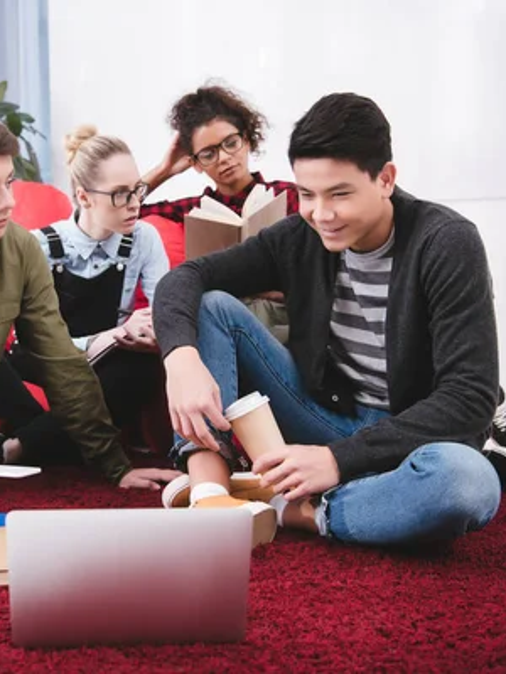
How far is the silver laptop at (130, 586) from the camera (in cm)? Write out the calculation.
Edge pixels: (7, 578), (249, 573)
Actual size ≈ 25.0 cm
Apparent size = sqrt((249 - 7)^2 + (578 - 573)^2) = 242 px
Focal length ≈ 790 px
Depth = focal length * actual size / apparent size = 790 * 25.0 / 242 = 81.6 cm
